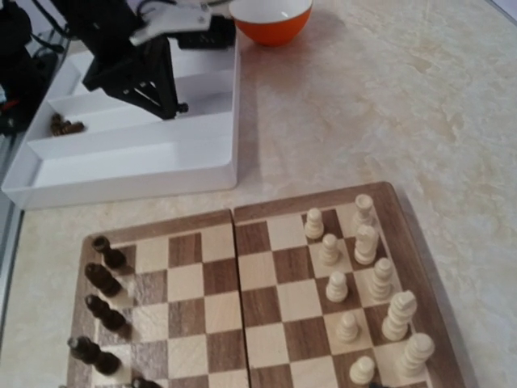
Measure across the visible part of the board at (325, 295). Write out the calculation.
Actual size ≈ 14.3 cm
Edges: (242, 304), (430, 284)
Size in the image = √((430 − 242)² + (304 − 284)²) = 189 px
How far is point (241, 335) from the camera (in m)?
0.292
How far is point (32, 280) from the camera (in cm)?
38.0
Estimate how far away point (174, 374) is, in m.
0.281
